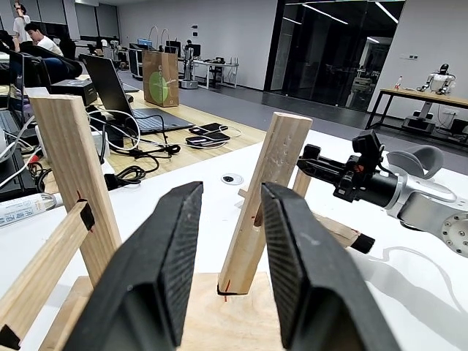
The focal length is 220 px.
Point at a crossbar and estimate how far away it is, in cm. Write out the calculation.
Position in the image: (44, 273)
Endpoints: (29, 264), (57, 281)
Apparent span = sqrt((57 - 29)^2 + (281 - 264)^2) = 33 px
Actual span: about 2.3 cm
Depth = focal length * actual span / apparent span = 220 * 2.3 / 33 = 15.3 cm
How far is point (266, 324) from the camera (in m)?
0.242
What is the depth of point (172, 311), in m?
0.060
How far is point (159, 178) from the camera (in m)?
0.540
